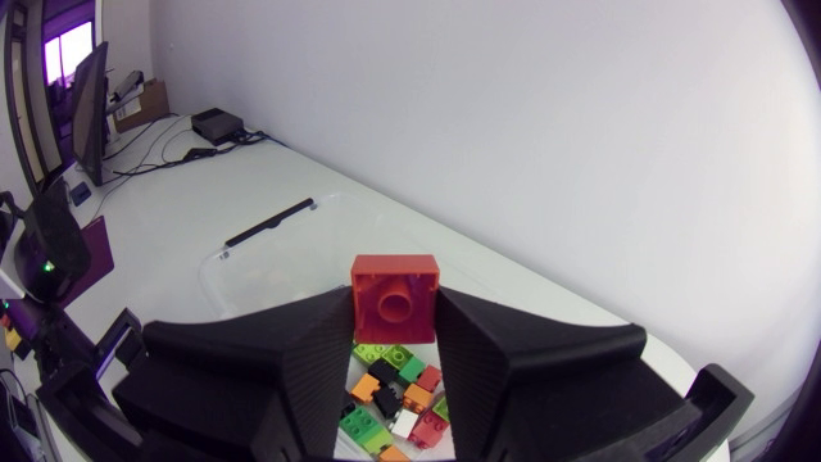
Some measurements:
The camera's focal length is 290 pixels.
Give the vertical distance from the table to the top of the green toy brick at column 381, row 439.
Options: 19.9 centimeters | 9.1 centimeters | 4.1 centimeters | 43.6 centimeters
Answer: 4.1 centimeters
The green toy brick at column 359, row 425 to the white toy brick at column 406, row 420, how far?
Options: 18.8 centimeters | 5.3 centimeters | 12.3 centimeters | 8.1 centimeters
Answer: 5.3 centimeters
